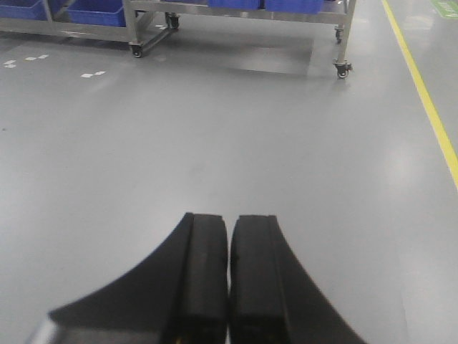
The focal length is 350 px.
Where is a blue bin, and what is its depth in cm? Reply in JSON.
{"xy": [96, 12], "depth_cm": 236.2}
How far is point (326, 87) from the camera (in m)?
2.110
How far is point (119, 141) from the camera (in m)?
1.688
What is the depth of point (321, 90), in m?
2.078
